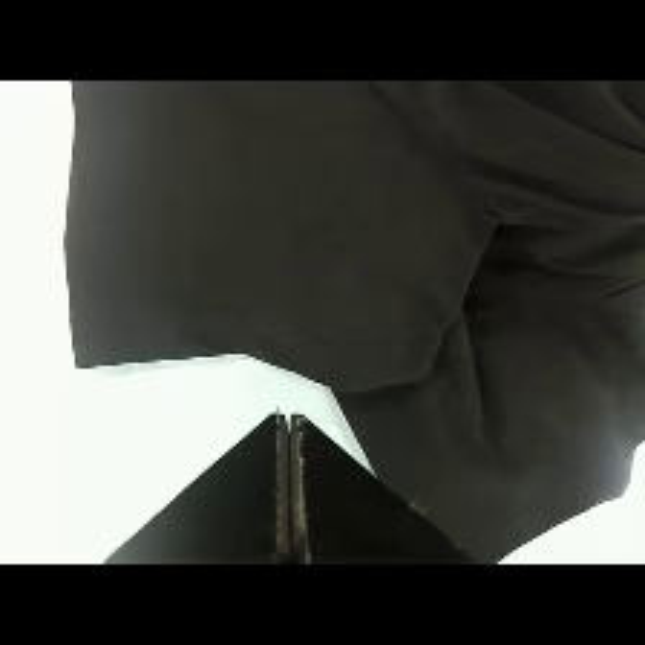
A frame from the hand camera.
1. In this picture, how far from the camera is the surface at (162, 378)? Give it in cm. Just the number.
32.1
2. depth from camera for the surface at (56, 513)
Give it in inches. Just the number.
12.9
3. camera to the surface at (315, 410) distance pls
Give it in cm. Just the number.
33.7
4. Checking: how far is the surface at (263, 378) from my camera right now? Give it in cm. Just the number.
33.0
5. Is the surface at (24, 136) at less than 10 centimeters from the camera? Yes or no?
no
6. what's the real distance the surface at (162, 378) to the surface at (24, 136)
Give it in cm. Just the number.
11.9
